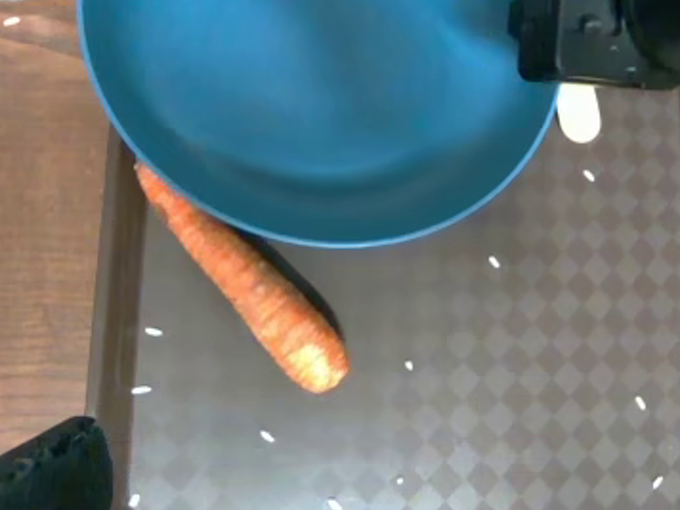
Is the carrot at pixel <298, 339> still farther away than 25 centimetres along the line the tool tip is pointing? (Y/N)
N.
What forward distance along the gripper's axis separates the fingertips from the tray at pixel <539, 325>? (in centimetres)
Approx. 17.9 centimetres.
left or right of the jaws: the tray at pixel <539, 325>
Right.
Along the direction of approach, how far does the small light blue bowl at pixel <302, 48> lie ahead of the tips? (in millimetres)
Approx. 234 millimetres.
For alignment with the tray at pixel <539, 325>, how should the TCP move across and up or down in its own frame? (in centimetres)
Right by 7.1 centimetres, down by 10.2 centimetres.
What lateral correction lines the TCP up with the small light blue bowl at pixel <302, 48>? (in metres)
Left by 0.044 metres.
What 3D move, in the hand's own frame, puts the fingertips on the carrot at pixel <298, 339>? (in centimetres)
Left by 3.7 centimetres, down by 7.7 centimetres, forward by 13.2 centimetres.
